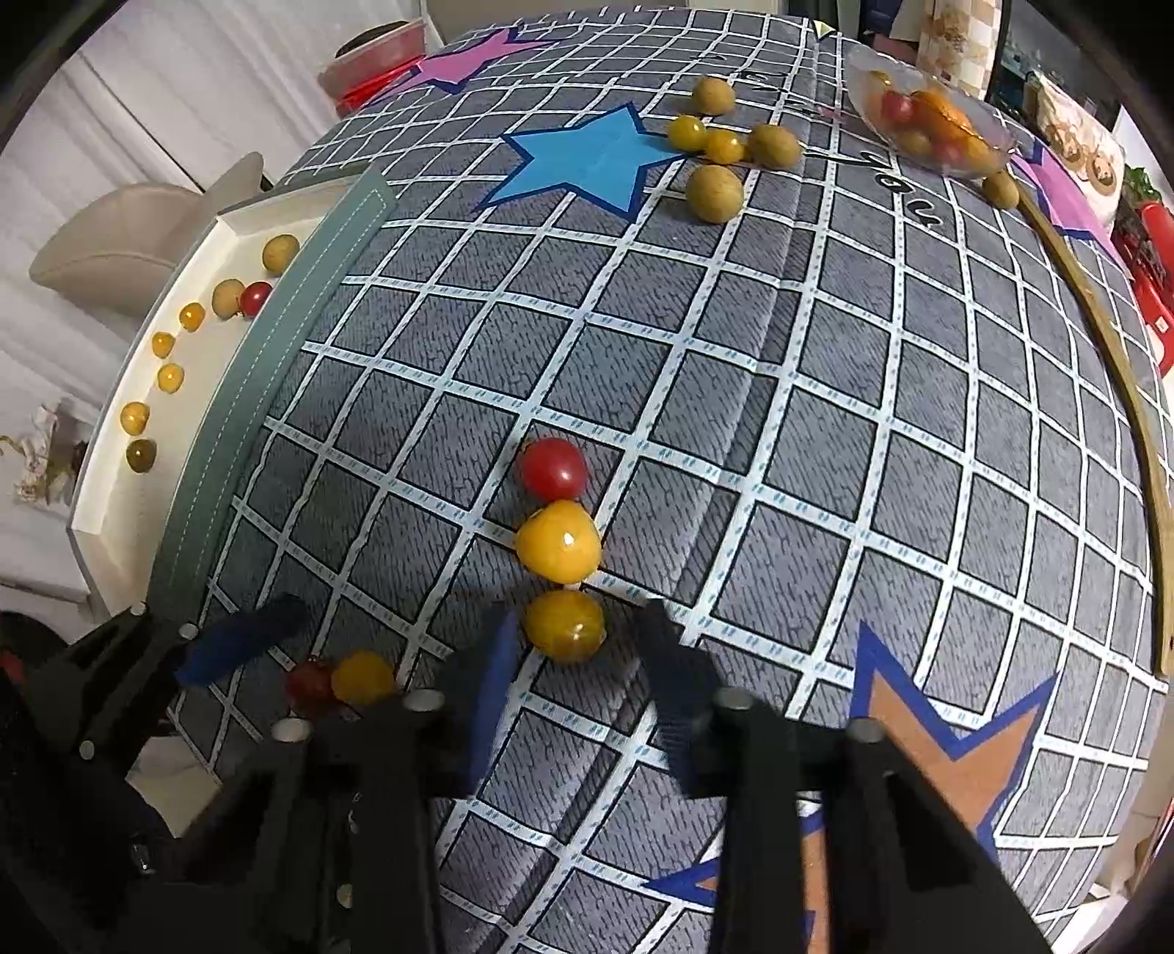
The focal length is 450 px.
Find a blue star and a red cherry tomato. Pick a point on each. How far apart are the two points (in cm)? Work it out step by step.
Blue star: pixel (601, 157), depth ≈ 19.1 cm
Red cherry tomato: pixel (552, 461), depth ≈ 13.1 cm
Offset across the image ≈ 17.4 cm
Depth offset = 19.1 - 13.1 = 6.0 cm
Total distance = sqrt(offset across the image^2 + depth offset^2) = sqrt(17.4^2 + 6.0^2) = 18.4 cm
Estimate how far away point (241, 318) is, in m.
0.212
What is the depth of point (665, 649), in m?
0.091
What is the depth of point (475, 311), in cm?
17.1
